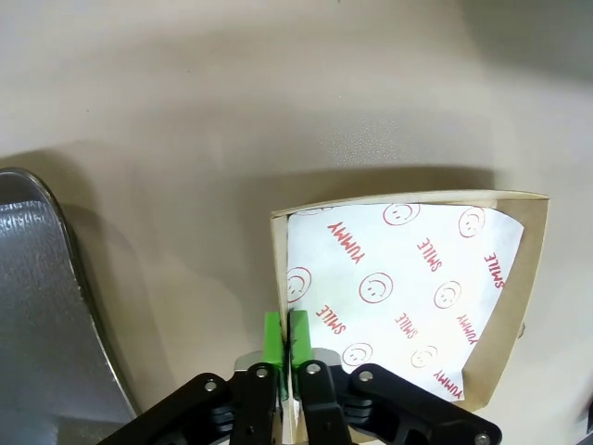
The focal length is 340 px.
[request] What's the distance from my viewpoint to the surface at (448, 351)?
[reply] approx. 182mm
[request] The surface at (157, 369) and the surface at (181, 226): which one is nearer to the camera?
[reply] the surface at (181, 226)
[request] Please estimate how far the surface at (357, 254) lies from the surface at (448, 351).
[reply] approx. 96mm
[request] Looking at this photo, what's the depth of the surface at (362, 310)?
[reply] approx. 165mm
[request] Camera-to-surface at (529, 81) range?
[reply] approx. 135mm
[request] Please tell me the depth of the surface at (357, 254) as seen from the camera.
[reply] approx. 153mm
